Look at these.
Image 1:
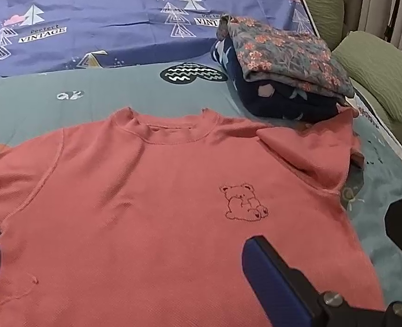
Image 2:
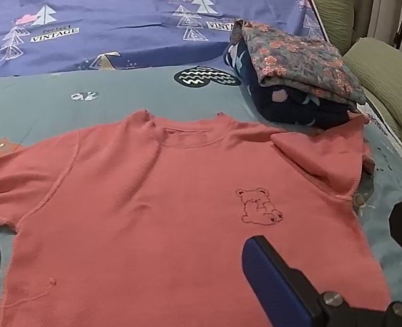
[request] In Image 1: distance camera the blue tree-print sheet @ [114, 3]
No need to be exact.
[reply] approximately 869 mm
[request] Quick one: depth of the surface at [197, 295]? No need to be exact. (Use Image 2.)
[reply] approximately 218 mm
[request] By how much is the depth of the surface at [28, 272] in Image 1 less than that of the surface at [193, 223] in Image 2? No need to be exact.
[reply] 78 mm
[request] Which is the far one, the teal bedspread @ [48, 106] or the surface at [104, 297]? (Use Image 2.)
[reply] the teal bedspread @ [48, 106]
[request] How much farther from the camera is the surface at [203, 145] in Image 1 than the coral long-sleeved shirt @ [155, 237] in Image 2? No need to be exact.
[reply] 123 mm
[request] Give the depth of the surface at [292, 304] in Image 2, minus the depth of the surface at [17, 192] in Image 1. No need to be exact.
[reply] -182 mm
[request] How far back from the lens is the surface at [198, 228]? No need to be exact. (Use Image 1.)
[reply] approximately 271 mm
